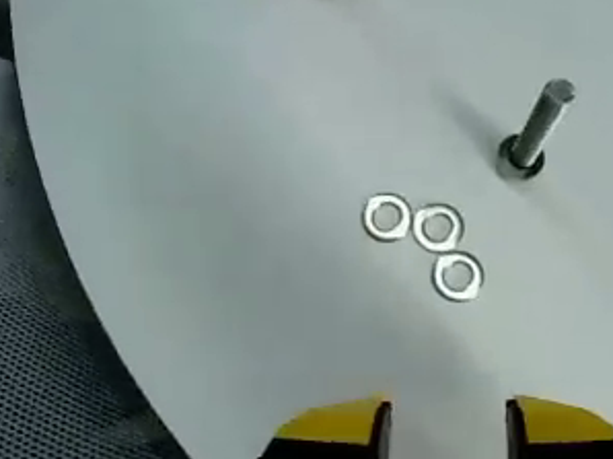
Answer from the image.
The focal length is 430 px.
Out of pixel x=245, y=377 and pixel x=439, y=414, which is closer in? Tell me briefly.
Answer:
Going with pixel x=439, y=414.
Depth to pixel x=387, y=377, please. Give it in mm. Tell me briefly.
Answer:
Looks like 155 millimetres.
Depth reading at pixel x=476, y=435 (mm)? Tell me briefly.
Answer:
That's 142 millimetres.
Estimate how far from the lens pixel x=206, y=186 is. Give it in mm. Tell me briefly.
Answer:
Approximately 191 millimetres.
